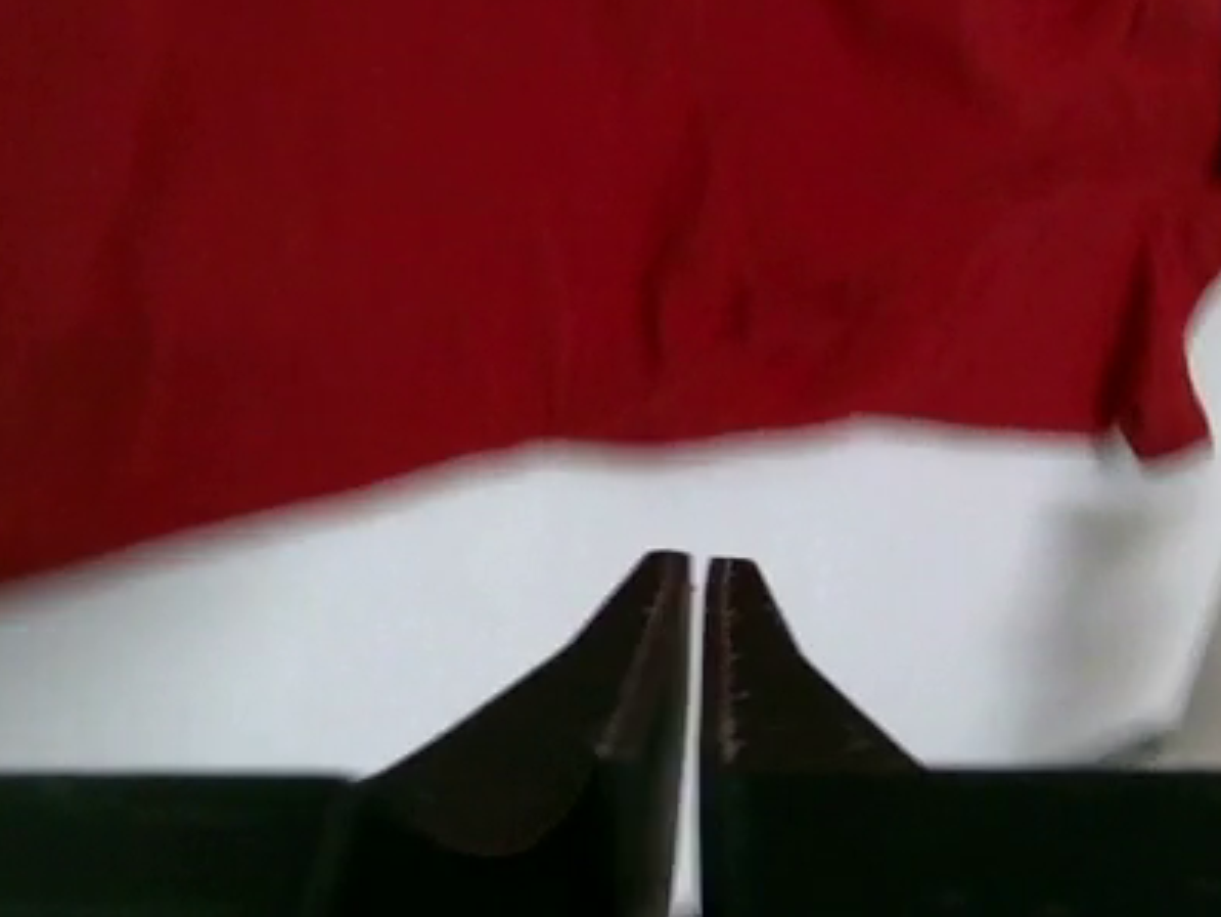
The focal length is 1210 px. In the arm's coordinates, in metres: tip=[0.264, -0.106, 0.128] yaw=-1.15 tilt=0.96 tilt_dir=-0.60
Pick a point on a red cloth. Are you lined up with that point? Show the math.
Red cloth: pixel (550, 69)
Spot straight below the gripper: (237, 373)
Gap right in the picture ≈ 0.076 m
Gap up in the picture ≈ 0.045 m
Picture right, in the arm's axes = (cos(yaw), sin(yaw)) = (cos(-1.15), sin(-1.15)) = (0.408, -0.913)
Picture up, in the arm's axes = (-sin(yaw), cos(yaw)) = (0.913, 0.408)
Move = gap right × picture right + gap up × picture up = 0.076 × (0.408, -0.913) + 0.045 × (0.913, 0.408) = (0.072, -0.051) m
New position = tip + move = (0.264, -0.106) + (0.072, -0.051) = (0.336, -0.157) m
Length of the move = √(0.072² + (-0.051)²) = 0.088 m
Lined up (within 0.02 m)? 0.088 ≥ 0.02, so no
